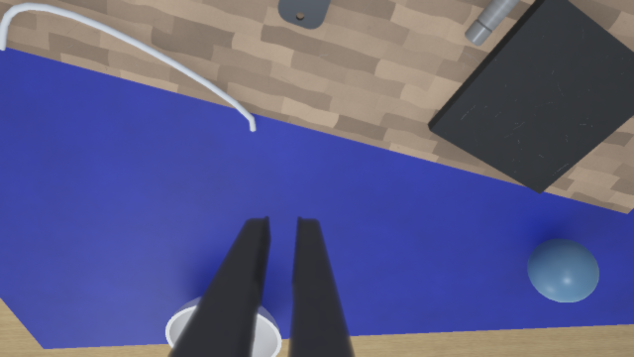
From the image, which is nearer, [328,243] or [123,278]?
[328,243]

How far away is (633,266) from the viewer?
328mm

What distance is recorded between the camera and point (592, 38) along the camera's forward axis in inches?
8.55

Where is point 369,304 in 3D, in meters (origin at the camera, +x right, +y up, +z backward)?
(0.043, -0.104, -0.361)

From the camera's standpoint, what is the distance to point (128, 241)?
0.32 m

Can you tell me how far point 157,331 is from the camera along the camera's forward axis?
1.277 feet

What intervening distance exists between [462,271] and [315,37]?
0.692ft

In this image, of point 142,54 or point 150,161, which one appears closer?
point 142,54

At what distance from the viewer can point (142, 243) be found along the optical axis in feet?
1.05

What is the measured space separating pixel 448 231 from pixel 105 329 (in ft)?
1.00

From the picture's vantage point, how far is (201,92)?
247 millimetres

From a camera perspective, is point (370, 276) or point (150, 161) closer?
point (150, 161)

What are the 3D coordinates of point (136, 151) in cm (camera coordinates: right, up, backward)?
(-11.2, 1.7, -27.2)

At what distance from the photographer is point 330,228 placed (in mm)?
310

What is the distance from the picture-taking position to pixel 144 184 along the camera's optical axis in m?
0.29

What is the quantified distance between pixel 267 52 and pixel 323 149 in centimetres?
6.8

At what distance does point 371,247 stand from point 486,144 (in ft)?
0.37
